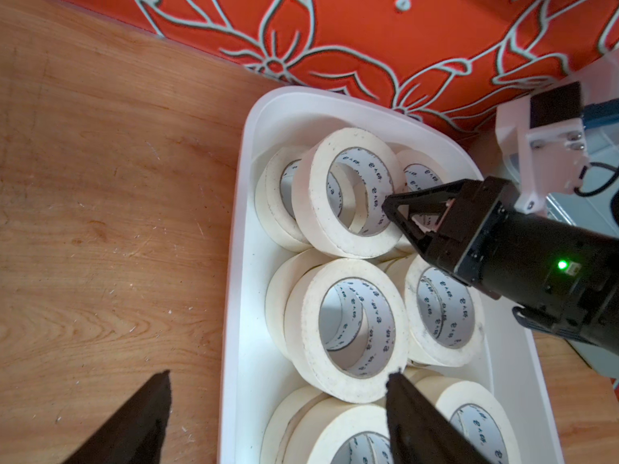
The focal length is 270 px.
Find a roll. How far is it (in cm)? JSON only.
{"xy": [354, 383], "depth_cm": 22.1}
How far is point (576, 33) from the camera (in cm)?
35.3
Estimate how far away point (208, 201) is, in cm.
29.9
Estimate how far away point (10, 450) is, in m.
0.193
